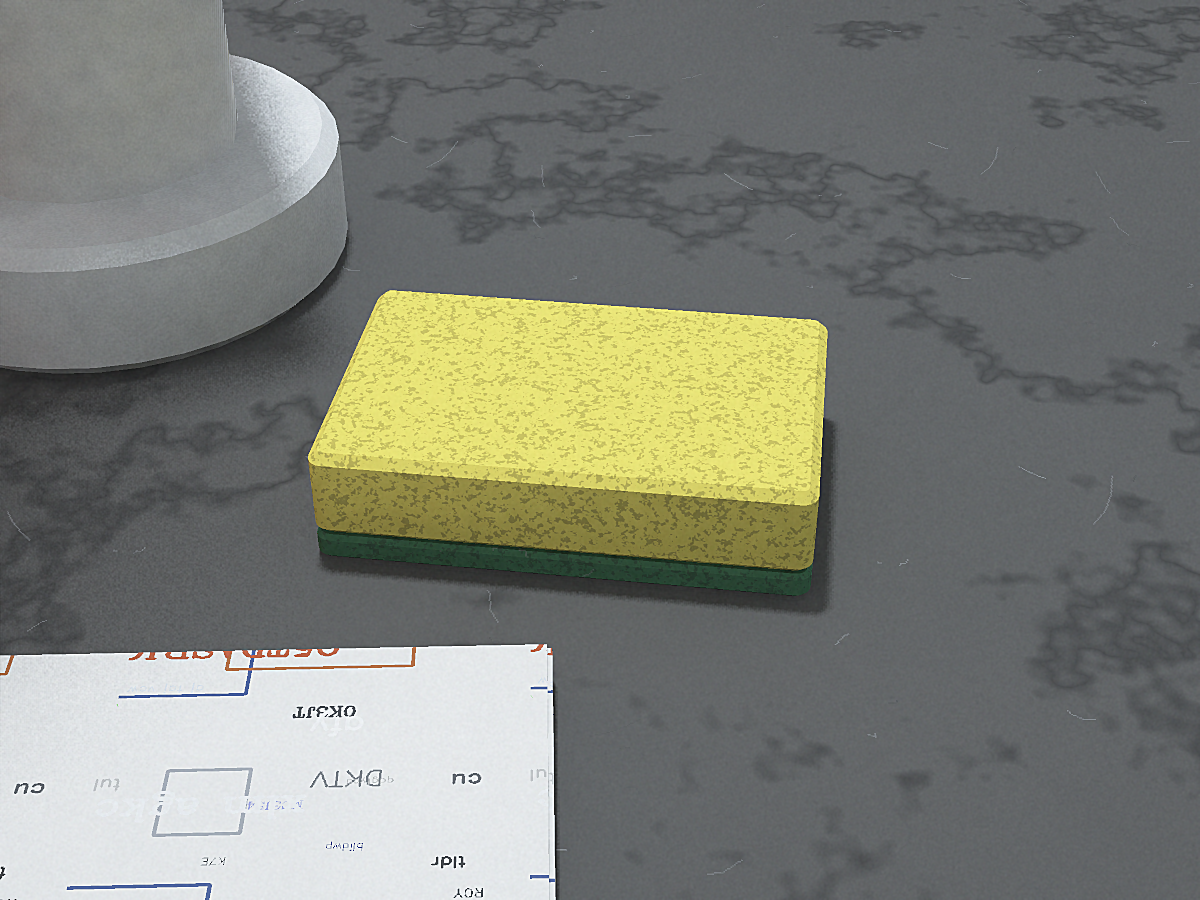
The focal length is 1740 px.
[request] How far from point (998,213) is the sponge seen at (577,442)? Use cm. A rough figure will do.
[reply] 19
[request] Give me the range from the camera to the sponge seen at (577,442). Use cm. A rough figure will do.
[reply] 36
[request] Could you estimate how far point (623,133) is from the camera? Use cm. A rough figure will do.
[reply] 53
[request] i need the depth for point (47,614)
Use cm. A rough figure will do.
[reply] 36
